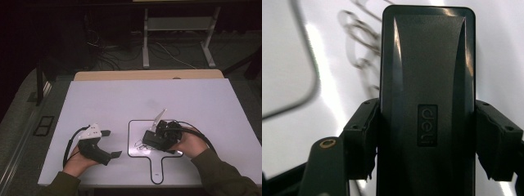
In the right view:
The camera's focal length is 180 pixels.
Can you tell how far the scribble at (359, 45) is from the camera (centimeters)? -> Somewhere near 12.1cm.
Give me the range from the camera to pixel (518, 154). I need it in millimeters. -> The depth is 59mm.
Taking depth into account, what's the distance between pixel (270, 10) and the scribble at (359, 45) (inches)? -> It's about 2.7in.
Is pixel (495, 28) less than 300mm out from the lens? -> Yep
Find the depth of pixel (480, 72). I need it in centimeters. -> Somewhere near 11.6cm.
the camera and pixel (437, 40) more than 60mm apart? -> Yep
